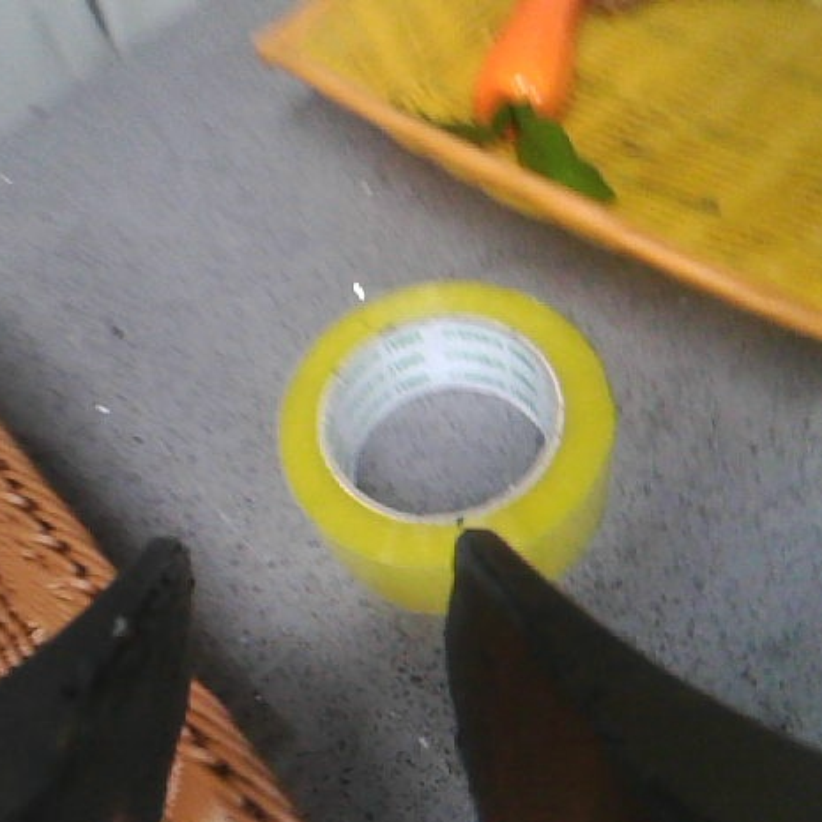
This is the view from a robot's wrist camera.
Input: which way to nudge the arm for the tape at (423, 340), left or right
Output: Right.
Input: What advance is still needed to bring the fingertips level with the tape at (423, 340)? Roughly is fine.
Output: 0.21 meters.
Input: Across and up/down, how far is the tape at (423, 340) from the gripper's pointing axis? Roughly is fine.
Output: 0.04 meters right; 0.02 meters down.
